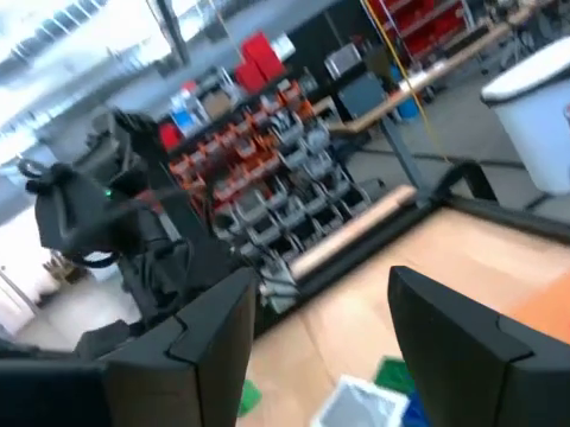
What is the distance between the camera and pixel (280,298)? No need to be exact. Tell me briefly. The z-distance from the camera to pixel (280,298) is 0.7 m.
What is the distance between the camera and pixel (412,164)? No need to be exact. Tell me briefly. The z-distance from the camera to pixel (412,164) is 2.6 m.
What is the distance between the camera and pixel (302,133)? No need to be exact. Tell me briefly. The z-distance from the camera to pixel (302,133) is 2.2 m.
